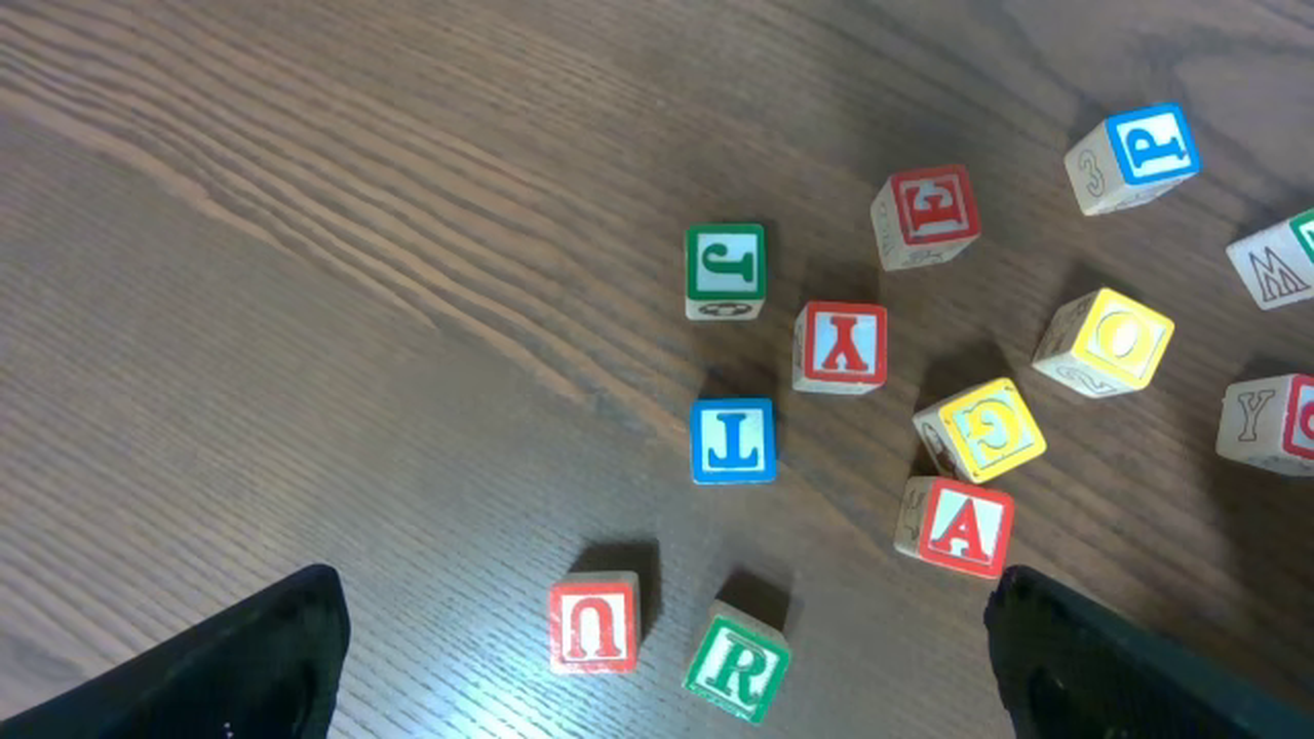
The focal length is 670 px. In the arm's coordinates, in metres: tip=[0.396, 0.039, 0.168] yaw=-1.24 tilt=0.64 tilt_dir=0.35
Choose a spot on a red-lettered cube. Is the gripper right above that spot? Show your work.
Red-lettered cube: pixel (596, 596)
Where the gripper would land: (666, 533)
Offset right in the picture ≈ -0.025 m
Offset up in the picture ≈ -0.020 m
Picture right, in the arm's axes = (cos(yaw), sin(yaw)) = (cos(-1.24), sin(-1.24)) = (0.325, -0.946)
Picture up, in the arm's axes = (-sin(yaw), cos(yaw)) = (0.946, 0.325)
Move = offset right * picture right + offset up * picture up = -0.025 * (0.325, -0.946) + (-0.020) * (0.946, 0.325) = (-0.027, 0.017) m
Target = tip + move = (0.396, 0.039) + (-0.027, 0.017) = (0.369, 0.056) m
Length of the move = sqrt((-0.027)^2 + 0.017^2) = 0.032 m
Lined up (within 0.02 m)? 0.032 >= 0.02, so no
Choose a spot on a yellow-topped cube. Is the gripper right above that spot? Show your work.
Yellow-topped cube: pixel (978, 430)
Where the gripper would land: (666, 533)
Offset right in the picture ≈ 0.112 m
Offset up in the picture ≈ 0.039 m
Picture right, in the arm's axes = (cos(yaw), sin(yaw)) = (cos(-1.24), sin(-1.24)) = (0.325, -0.946)
Picture up, in the arm's axes = (-sin(yaw), cos(yaw)) = (0.946, 0.325)
Move = offset right * picture right + offset up * picture up = 0.112 * (0.325, -0.946) + 0.039 * (0.946, 0.325) = (0.073, -0.093) m
Target = tip + move = (0.396, 0.039) + (0.073, -0.093) = (0.469, -0.054) m
Length of the move = sqrt(0.073^2 + (-0.093)^2) = 0.118 m
Lined up (within 0.02 m)? 0.118 >= 0.02, so no
